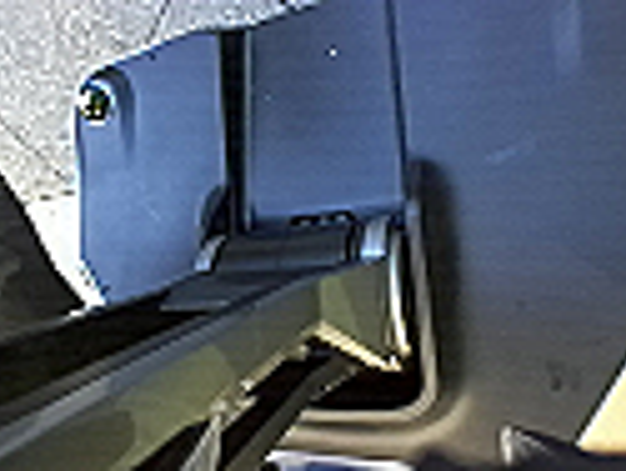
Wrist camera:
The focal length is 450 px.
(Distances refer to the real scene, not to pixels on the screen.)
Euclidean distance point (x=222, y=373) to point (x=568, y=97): 35.4 centimeters
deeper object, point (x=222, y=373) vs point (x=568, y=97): point (x=568, y=97)
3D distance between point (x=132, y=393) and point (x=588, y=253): 35.5 centimeters
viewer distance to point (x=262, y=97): 51.8 centimeters
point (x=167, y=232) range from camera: 54.2 centimeters
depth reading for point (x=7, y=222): 33.0 centimeters
